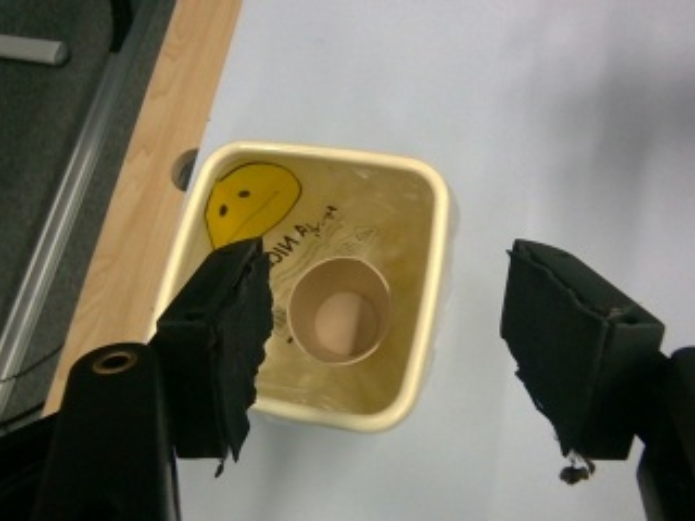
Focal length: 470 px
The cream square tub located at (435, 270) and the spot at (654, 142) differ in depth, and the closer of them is the cream square tub located at (435, 270).
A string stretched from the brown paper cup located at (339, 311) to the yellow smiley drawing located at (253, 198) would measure 12 centimetres.
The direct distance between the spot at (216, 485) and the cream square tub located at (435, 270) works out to 28 centimetres.
